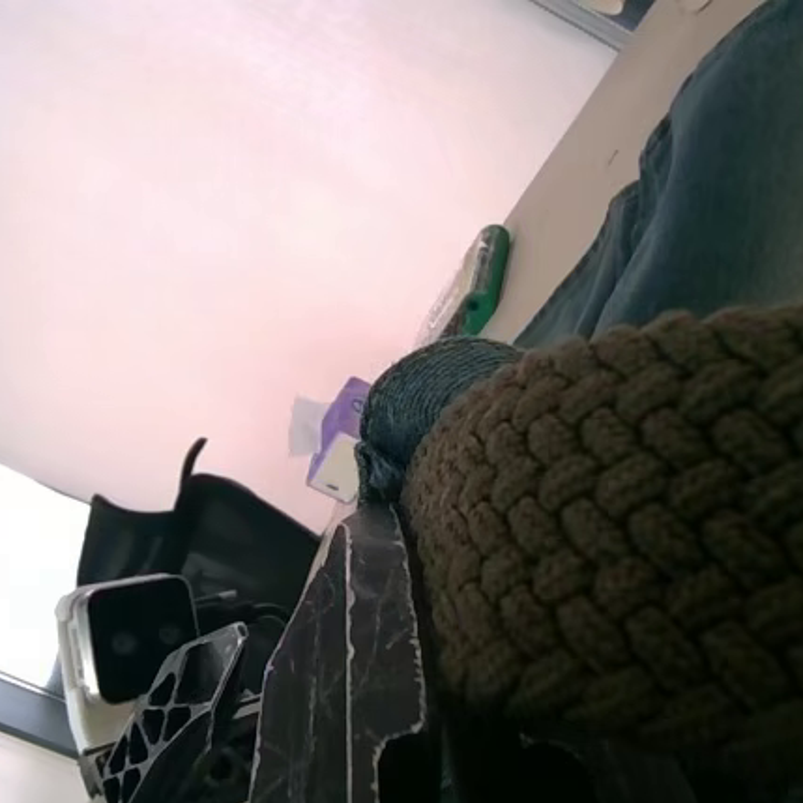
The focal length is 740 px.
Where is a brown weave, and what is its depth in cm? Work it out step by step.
Location: (691, 528)
Edges: (685, 315), (685, 755)
Span in the image = 755 − 315 = 440 px
True span ≈ 3.5 cm
Distance from the camera = focal length × true span / span in the image = 740 × 3.5 / 440 = 5.9 cm
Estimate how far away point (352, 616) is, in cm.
6.5
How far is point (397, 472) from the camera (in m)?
0.093
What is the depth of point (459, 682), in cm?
6.2
